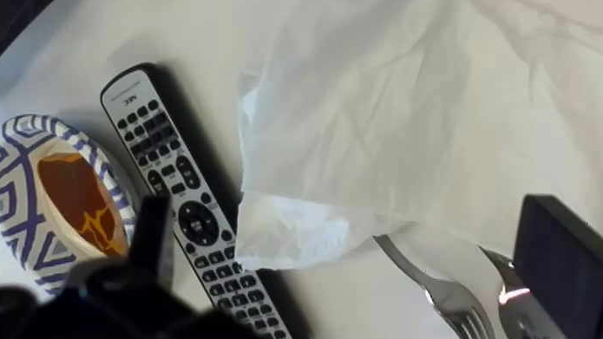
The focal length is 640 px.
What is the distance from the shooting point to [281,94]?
294 mm

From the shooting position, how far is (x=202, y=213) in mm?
371

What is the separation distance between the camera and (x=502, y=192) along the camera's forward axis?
30.6 cm

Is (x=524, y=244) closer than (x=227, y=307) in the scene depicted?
Yes

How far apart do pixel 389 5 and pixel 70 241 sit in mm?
307

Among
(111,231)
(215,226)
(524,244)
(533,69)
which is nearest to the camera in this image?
(524,244)

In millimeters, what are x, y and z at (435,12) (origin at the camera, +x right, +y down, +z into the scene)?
(58, -70, 289)

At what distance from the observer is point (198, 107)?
0.37 meters

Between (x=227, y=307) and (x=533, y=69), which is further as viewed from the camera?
(x=227, y=307)

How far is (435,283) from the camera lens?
33.6cm

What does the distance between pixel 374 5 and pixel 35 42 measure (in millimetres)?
249

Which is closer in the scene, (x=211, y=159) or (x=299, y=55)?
(x=299, y=55)

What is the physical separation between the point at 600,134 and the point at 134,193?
0.26 m

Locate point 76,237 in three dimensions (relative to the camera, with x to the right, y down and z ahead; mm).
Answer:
(-168, 52, 463)

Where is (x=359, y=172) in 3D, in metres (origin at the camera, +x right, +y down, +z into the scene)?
(0.026, 0.001, 0.300)

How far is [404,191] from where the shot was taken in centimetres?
32.0

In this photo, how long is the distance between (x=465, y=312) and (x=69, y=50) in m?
0.29

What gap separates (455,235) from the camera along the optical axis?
1.062 feet

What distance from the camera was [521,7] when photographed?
27.3 cm

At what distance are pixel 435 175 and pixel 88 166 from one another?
230 millimetres

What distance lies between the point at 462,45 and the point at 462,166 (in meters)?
0.06

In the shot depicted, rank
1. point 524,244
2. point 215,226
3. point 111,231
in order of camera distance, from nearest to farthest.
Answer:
point 524,244 < point 215,226 < point 111,231

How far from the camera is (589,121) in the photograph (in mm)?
275
